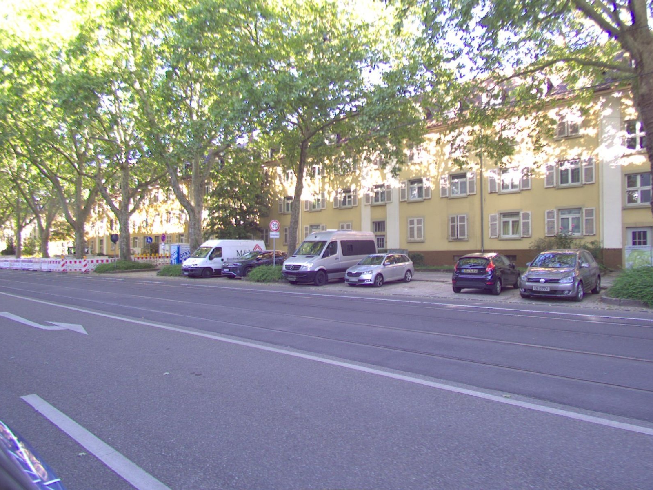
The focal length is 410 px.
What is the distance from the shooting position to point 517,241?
84.2 feet

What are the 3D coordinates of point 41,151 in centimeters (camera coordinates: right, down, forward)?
(-2014, -644, 2956)

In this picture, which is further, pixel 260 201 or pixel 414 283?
pixel 260 201

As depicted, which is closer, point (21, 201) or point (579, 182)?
point (579, 182)

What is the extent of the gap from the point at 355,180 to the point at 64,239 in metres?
57.4

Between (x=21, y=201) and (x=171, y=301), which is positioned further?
(x=21, y=201)

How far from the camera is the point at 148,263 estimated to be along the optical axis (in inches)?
1702

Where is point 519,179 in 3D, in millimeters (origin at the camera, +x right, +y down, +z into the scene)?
(12376, -4071, 25576)

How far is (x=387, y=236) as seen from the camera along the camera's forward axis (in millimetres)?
31892

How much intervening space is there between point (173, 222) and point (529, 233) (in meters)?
41.9

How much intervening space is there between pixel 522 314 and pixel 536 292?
13.0 feet

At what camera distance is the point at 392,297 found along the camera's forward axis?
14001 millimetres

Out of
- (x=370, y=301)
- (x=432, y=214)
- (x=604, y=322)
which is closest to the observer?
(x=604, y=322)

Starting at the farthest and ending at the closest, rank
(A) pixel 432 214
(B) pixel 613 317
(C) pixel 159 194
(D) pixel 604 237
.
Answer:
(C) pixel 159 194 → (A) pixel 432 214 → (D) pixel 604 237 → (B) pixel 613 317

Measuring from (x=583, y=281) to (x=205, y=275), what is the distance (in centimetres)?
1982

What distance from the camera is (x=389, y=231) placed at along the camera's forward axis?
1251 inches

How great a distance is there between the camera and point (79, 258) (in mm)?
41855

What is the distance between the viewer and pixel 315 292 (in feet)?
51.9

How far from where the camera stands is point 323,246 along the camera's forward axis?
1920 cm

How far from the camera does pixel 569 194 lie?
77.9ft

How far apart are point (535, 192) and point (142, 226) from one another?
50283 mm

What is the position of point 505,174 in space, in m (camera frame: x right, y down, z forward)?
(11.79, -4.48, 26.37)

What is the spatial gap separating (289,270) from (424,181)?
50.0ft
